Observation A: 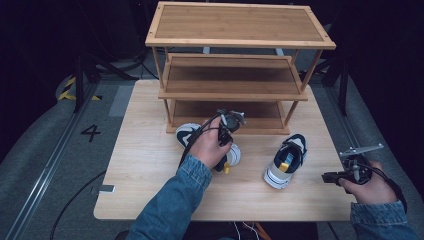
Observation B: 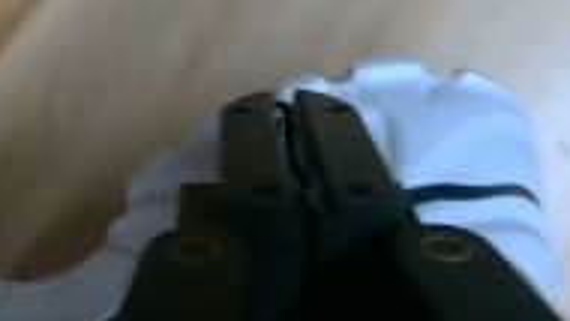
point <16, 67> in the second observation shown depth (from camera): 18.8 cm
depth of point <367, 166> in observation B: 9.6 cm
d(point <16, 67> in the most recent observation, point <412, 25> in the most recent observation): 11.6 cm
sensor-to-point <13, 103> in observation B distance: 18.7 cm
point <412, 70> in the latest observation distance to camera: 18.1 cm
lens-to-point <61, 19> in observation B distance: 18.8 cm
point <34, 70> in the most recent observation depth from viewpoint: 18.8 cm
